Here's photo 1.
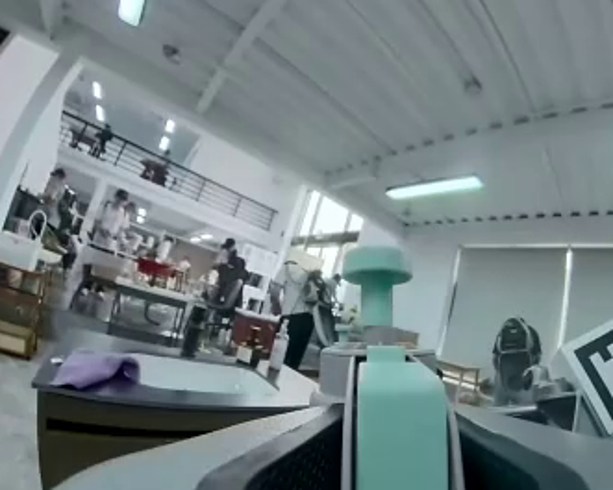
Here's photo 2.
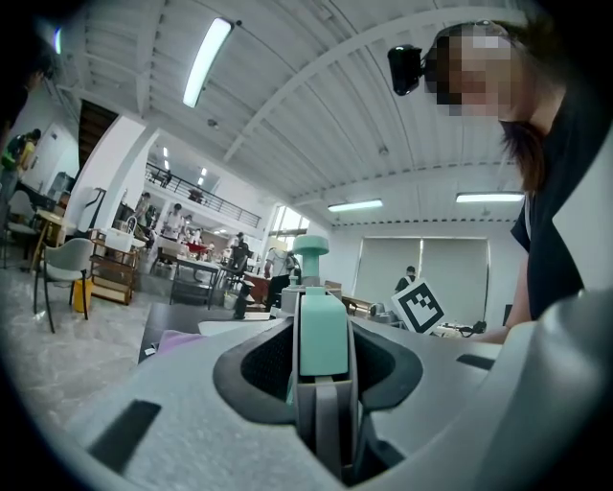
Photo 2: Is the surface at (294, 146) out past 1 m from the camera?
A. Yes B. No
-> A
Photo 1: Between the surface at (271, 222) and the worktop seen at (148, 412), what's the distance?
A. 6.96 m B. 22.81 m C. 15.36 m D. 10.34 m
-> A
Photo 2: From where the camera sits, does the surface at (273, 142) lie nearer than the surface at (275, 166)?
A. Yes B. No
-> A
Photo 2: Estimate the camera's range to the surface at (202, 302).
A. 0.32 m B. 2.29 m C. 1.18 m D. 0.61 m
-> B
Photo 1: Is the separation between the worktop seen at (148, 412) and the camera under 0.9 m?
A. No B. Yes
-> B
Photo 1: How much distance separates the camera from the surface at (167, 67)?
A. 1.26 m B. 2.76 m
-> B
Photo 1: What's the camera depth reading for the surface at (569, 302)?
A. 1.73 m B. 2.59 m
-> B
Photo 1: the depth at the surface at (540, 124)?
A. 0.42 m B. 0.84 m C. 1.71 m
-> C
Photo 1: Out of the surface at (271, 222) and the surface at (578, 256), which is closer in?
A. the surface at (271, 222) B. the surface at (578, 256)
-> B
